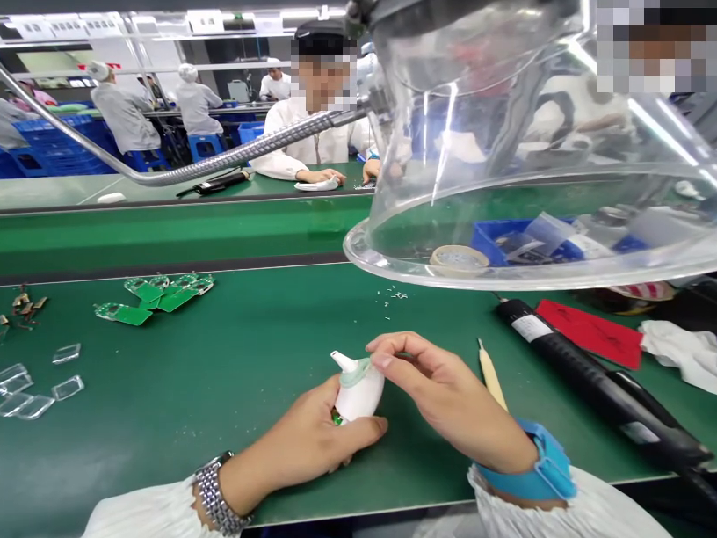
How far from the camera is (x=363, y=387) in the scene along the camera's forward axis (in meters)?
0.23

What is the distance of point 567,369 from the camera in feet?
1.08

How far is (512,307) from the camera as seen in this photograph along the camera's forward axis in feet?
1.27

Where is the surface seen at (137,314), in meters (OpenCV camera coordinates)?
(-0.300, 0.083, 0.335)

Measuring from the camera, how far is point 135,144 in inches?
97.11

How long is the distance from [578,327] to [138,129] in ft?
12.86

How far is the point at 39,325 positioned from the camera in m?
0.32

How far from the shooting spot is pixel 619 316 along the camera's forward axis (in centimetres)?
43.1

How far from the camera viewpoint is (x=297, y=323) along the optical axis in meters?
0.36

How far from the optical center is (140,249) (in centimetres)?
48.7

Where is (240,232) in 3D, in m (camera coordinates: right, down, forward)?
(-0.263, -0.108, 0.568)

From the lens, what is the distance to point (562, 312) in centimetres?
41.8

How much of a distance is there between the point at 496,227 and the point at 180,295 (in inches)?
20.07

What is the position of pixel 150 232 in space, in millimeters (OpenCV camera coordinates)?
(-441, -101, 512)

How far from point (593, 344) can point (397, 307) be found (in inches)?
8.64
